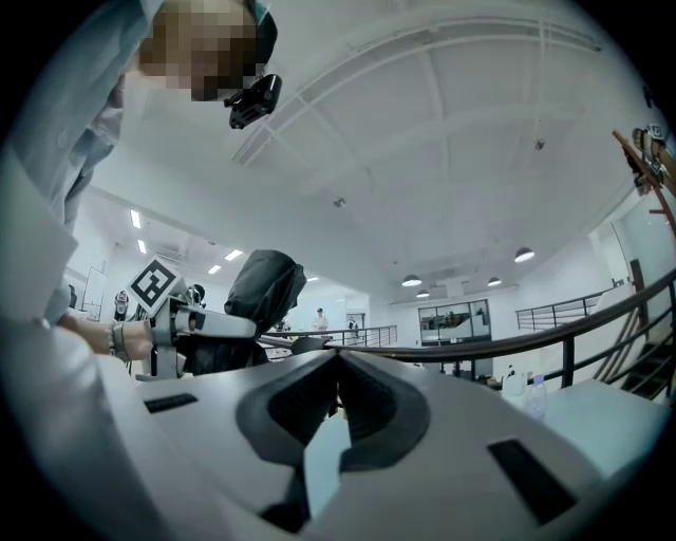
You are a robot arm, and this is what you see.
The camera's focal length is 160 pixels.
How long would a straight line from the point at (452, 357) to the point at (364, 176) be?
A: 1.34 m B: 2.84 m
B
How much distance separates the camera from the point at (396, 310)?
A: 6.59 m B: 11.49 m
A
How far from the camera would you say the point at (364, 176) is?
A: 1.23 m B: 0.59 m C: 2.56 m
C
